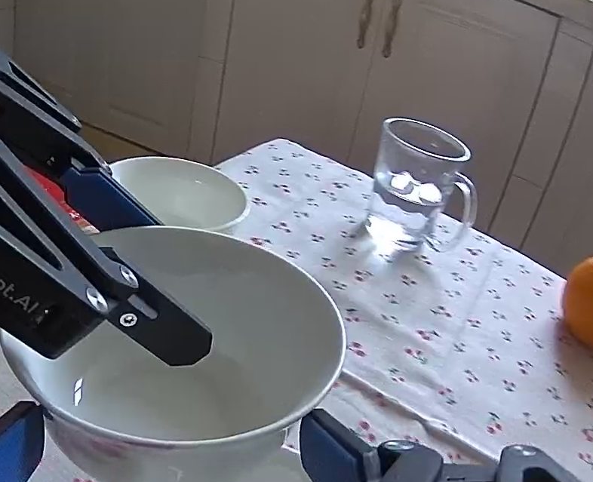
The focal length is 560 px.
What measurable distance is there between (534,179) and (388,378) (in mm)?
933

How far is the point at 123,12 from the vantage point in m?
1.442

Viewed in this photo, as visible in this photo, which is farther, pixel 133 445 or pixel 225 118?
pixel 225 118

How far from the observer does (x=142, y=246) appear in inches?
7.42

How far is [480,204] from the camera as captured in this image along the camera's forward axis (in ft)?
4.010

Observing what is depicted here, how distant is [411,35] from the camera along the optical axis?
1.143 metres

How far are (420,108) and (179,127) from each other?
68.2 cm

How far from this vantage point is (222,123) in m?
1.454

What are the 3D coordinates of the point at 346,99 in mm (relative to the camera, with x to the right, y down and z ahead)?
(123, -324, 1275)

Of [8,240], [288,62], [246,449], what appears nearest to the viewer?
[8,240]

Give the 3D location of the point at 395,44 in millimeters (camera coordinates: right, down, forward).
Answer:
(229, -424, 1168)

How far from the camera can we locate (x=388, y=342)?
38.9cm

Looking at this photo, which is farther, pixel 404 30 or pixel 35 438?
pixel 404 30

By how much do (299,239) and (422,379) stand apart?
166 millimetres

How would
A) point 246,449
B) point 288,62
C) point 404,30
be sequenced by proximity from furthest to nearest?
point 288,62 → point 404,30 → point 246,449

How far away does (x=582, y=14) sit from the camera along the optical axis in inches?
36.56

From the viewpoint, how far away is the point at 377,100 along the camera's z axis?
1241 millimetres

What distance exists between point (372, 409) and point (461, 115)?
0.964 m

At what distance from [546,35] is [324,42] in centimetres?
50.1

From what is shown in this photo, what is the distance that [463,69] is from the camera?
1121 mm

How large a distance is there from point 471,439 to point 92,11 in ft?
5.147

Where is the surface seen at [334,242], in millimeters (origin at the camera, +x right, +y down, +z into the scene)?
(33, 1, 486)
